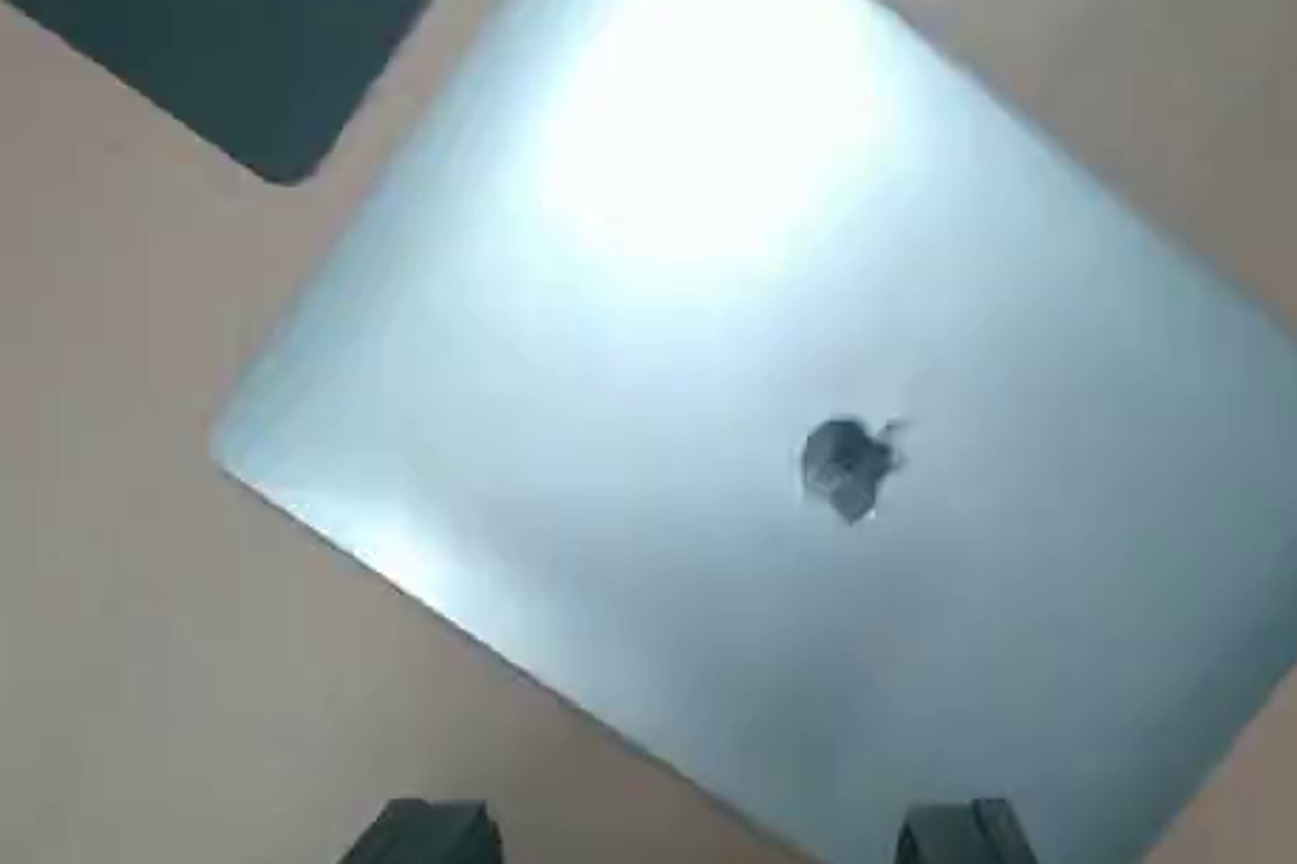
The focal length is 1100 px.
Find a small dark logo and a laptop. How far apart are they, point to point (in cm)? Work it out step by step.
Small dark logo: pixel (848, 460), depth: about 32.6 cm
Laptop: pixel (726, 366), depth: about 32.0 cm
Gap in the image plane: about 4.5 cm
Depth gap = 32.6 - 32.0 = 0.6 cm
Total distance = sqrt(gap in the image plane^2 + depth gap^2) = sqrt(4.5^2 + 0.6^2) = 4.5 cm
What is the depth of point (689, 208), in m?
0.312
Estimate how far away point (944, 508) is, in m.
0.329
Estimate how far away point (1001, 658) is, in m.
0.337
